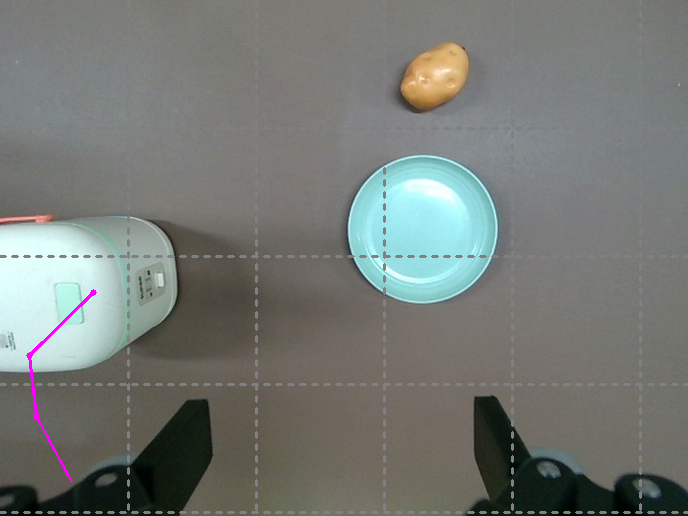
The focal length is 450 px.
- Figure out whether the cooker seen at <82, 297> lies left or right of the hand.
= left
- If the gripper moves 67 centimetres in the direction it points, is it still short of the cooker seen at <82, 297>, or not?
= Nope.
